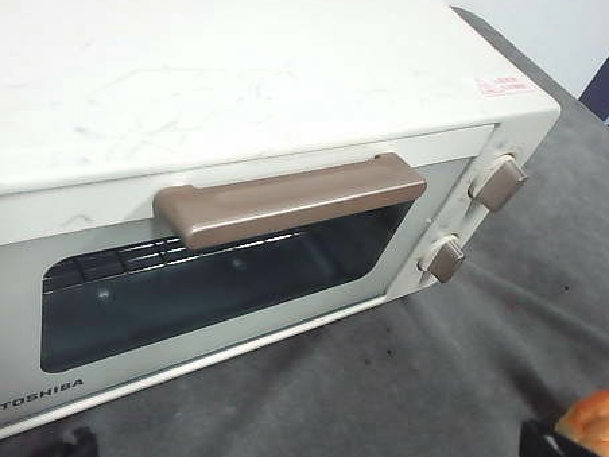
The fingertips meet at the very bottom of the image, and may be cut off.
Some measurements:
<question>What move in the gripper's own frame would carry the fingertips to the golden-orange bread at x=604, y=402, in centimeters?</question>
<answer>22.5 cm to the right, then 17.3 cm down, then 31.0 cm forward.</answer>
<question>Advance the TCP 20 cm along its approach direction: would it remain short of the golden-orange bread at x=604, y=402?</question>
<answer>Yes.</answer>
